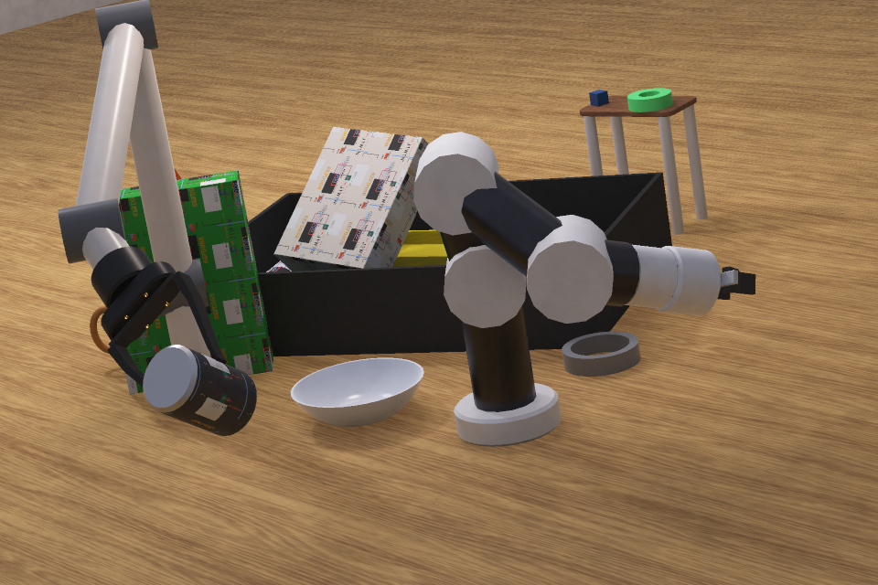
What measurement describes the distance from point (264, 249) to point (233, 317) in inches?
14.50

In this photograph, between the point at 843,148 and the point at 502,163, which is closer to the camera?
the point at 843,148

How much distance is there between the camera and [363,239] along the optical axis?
3.068 metres

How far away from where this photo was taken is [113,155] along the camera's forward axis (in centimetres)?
262.7

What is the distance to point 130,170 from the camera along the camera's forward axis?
430.1 centimetres

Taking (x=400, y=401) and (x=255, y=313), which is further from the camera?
(x=255, y=313)

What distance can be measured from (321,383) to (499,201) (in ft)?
1.460

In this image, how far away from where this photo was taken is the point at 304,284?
3.035m

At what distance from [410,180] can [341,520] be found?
2.388 feet

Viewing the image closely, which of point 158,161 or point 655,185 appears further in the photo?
point 655,185

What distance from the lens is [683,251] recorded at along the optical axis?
101.05 inches

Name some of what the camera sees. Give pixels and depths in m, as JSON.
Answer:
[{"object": "bowl", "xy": [358, 390], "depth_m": 2.864}, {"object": "can", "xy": [199, 390], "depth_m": 2.343}]

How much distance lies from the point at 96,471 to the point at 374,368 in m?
0.376

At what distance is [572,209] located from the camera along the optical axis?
129.63 inches

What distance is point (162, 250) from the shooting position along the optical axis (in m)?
2.881

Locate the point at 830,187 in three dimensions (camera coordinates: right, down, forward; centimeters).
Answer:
(60.3, -16.1, 345.3)

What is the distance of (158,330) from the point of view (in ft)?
9.860

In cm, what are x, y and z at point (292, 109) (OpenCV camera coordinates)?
(-30.1, -37.6, 460.1)
